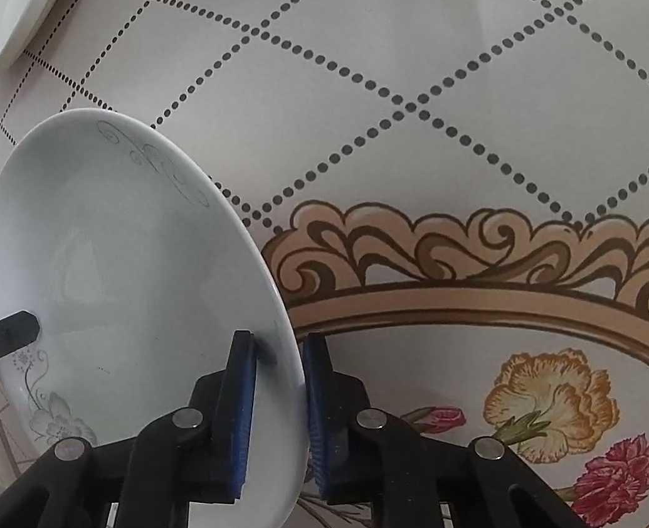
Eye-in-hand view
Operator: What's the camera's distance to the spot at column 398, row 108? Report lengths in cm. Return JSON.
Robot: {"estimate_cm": 10.7}
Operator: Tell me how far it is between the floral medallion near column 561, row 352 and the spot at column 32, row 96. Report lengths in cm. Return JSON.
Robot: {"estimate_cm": 28.0}
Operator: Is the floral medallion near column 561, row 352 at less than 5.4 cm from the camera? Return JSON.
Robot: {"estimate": false}
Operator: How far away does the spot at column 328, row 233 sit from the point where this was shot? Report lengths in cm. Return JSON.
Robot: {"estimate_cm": 12.1}
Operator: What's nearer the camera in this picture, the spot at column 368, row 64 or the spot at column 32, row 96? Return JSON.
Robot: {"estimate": "spot at column 368, row 64"}
